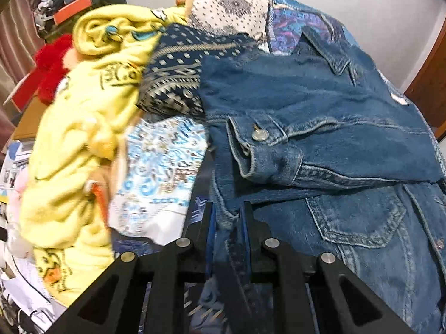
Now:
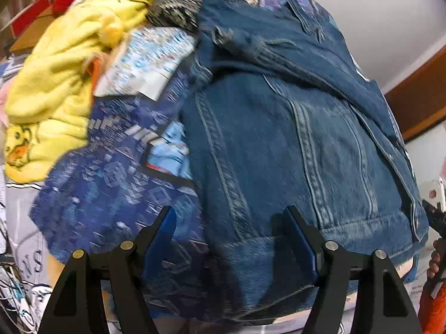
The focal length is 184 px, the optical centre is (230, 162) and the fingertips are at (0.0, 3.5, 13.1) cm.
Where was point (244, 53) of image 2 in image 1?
[277, 181]
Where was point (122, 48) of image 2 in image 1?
[121, 164]
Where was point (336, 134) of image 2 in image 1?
[388, 277]
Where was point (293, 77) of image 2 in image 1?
[342, 189]
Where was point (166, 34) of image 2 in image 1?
[168, 133]
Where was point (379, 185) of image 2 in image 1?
[420, 301]
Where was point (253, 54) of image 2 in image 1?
[290, 179]
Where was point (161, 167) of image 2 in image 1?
[205, 333]
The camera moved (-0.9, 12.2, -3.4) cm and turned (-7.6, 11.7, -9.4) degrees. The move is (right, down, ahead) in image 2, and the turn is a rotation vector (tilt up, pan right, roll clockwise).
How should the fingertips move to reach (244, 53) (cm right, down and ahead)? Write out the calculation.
In image 1: (277, 181)
Lens distortion: too large to triangulate
Depth by eye ~ 18.5 cm
Right of the camera ~ 1.6 cm
Down from the camera ~ -12.7 cm
From the fingertips = (right, down, depth) - fingertips = (1.6, -12.7, 18.5) - (0.0, 3.5, 13.1) = (1.6, -16.2, 5.4) cm
If I closed now, would that point be between the fingertips? no
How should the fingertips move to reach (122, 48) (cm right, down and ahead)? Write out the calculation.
In image 1: (121, 164)
Lens distortion: too large to triangulate
Depth by eye ~ 19.7 cm
Right of the camera ~ -16.0 cm
Down from the camera ~ -16.8 cm
From the fingertips = (right, down, depth) - fingertips = (-16.0, -16.8, 19.7) - (0.0, 3.5, 13.1) = (-16.0, -20.3, 6.6) cm
If I closed now, would that point be between the fingertips? no
